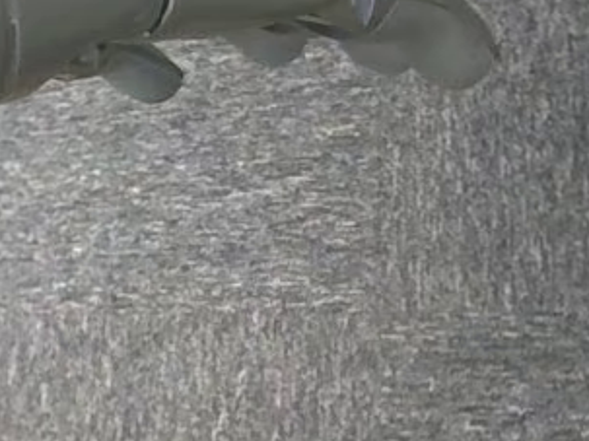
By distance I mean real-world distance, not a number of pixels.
Straight-line distance, the spot at 527,74 to the spot at 440,366: 238 millimeters.
The spot at 527,74 has a depth from the camera of 665 millimeters.
Checking the spot at 185,179 against the spot at 588,389, the one with less depth is the spot at 588,389.
From the spot at 150,364 to the spot at 185,179 it is 160 millimeters.
The spot at 152,274 and the spot at 588,389 sit about 353 millimeters from each other.
In this image, the depth of the spot at 0,220 is roughly 769 millimeters.
The distance between the lens and the spot at 150,364 is 694 millimeters.
